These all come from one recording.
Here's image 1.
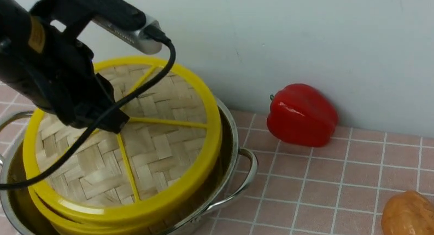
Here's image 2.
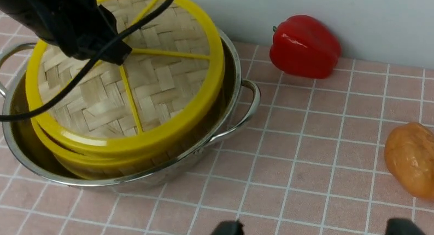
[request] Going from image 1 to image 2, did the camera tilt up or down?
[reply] down
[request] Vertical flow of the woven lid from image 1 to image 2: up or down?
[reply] up
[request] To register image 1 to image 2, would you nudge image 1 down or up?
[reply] up
